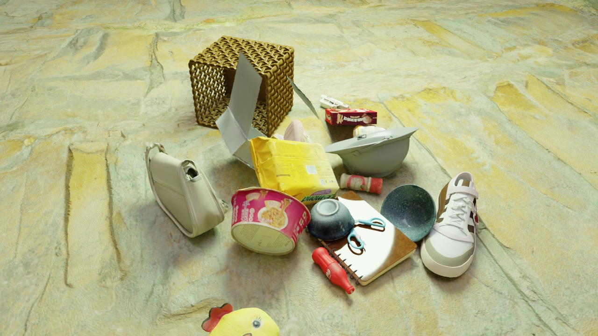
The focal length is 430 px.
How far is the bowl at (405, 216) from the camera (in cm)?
100.2
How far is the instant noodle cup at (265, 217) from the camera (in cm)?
91.4
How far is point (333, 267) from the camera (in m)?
0.875
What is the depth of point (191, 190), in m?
0.943
